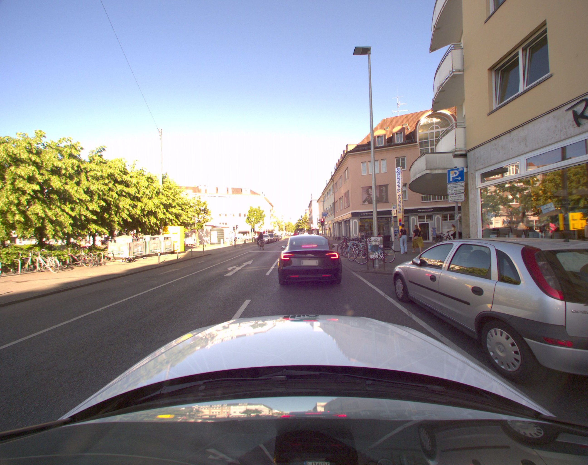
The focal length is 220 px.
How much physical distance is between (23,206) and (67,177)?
8.55ft

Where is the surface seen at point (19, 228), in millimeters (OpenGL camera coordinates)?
(-13586, 148, -10716)

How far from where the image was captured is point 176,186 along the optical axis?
22122 millimetres

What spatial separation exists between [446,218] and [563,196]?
68.6 ft

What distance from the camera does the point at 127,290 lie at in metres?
6.56

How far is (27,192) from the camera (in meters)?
10.1

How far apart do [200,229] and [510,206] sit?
42.0m

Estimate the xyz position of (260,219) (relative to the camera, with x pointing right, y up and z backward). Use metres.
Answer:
(-9.21, 2.87, -53.76)

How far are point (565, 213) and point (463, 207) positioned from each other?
17.0 ft

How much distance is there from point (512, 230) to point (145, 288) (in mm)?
12830

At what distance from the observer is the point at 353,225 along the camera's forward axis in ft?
89.2

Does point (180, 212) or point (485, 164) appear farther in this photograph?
point (180, 212)

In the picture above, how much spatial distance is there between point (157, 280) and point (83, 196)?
26.9 ft

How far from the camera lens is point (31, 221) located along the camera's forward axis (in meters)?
10.2

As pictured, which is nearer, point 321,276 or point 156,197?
point 321,276

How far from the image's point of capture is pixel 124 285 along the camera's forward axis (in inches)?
292

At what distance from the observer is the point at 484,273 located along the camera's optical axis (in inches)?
103

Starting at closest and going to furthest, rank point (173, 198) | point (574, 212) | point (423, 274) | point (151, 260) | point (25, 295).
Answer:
point (423, 274), point (574, 212), point (25, 295), point (151, 260), point (173, 198)

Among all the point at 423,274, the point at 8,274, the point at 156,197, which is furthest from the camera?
the point at 156,197

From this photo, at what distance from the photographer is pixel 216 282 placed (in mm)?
6931

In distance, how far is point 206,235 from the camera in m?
42.4

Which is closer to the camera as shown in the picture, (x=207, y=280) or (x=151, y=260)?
(x=207, y=280)

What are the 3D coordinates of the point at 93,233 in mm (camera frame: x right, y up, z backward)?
(-12425, -159, -13350)
